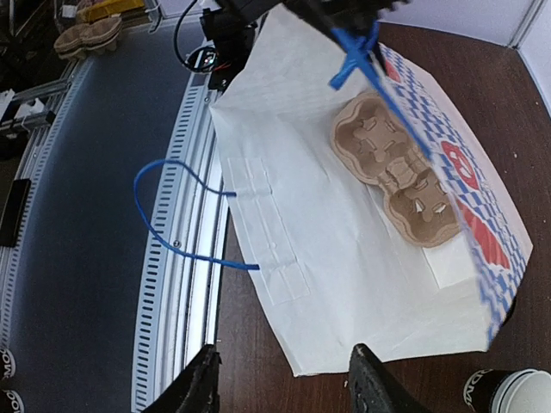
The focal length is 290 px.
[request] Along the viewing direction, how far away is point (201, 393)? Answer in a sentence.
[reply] The camera is separated from point (201, 393) by 0.070 metres.
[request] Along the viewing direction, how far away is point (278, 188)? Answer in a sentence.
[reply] The camera is separated from point (278, 188) by 0.301 metres.
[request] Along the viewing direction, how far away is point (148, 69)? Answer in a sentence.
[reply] The camera is separated from point (148, 69) by 0.572 metres.
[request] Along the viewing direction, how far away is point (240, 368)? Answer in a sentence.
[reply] The camera is separated from point (240, 368) by 0.355 metres.
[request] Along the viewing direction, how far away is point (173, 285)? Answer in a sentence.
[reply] The camera is separated from point (173, 285) by 0.400 metres.
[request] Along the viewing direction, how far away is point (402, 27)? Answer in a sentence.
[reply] The camera is separated from point (402, 27) by 0.571 metres.
